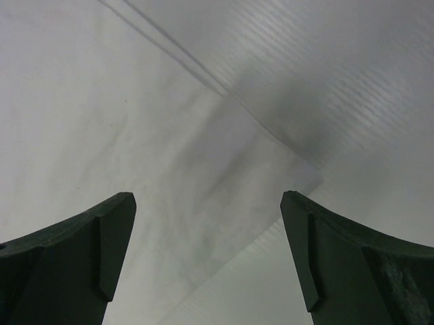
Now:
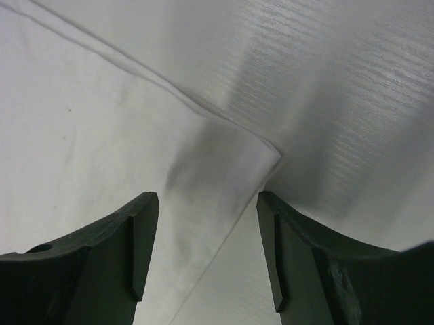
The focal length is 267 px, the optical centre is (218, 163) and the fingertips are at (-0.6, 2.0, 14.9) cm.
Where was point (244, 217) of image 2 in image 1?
[276, 222]
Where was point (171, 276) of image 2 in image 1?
[187, 268]
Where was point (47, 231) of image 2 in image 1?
[60, 211]
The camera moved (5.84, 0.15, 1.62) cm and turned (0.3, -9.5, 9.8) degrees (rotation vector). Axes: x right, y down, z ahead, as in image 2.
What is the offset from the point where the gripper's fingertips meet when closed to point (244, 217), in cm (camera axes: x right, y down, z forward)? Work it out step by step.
Same point in image 1: (276, 222)
Lens distortion: small
Corrected for the turn = (276, 222) rotated by (-0.3, 9.5, -9.8) degrees = (335, 212)
Disparity in x = 335 - 244 = 91 px
Pixels from centre = 335 - 218 = 117 px
Depth = (focal length × move right - pixels from centre × move ahead) / disparity = (267 × 5.84 - 117 × 1.62) / 91 = (1559.28 - 189.54) / 91 = 1369.74 / 91 = 15.1 cm
Right of the camera = (x - centre x) × depth / focal length = (244 - 218) × 15.1 / 267 = 1.5 cm
Down from the camera = (y - centre y) × depth / focal length = (217 - 163) × 15.1 / 267 = 3.1 cm
Offset = (right, down, depth) - fingertips = (1.5, 3.1, 15.1) - (-0.6, 2.0, 14.9) = (2.1, 1.1, 0.2) cm
Between the fingers? maybe
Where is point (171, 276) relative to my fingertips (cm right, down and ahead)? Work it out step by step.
Same point in image 1: (187, 268)
Lens distortion: small
Corrected for the turn = (187, 268) rotated by (-0.3, 9.5, -9.8) degrees = (250, 270)
Disparity in x = 250 - 171 = 79 px
Pixels from centre = 250 - 218 = 32 px
Depth = (focal length × move right - pixels from centre × move ahead) / disparity = (267 × 5.84 - 32 × 1.62) / 79 = (1559.28 - 51.84) / 79 = 1507.44 / 79 = 19.1 cm
Right of the camera = (x - centre x) × depth / focal length = (171 - 218) × 19.1 / 267 = -3.4 cm
Down from the camera = (y - centre y) × depth / focal length = (276 - 163) × 19.1 / 267 = 8.1 cm
Offset = (right, down, depth) - fingertips = (-3.4, 8.1, 19.1) - (-0.6, 2.0, 14.9) = (-2.8, 6.1, 4.2) cm
Between the fingers? no
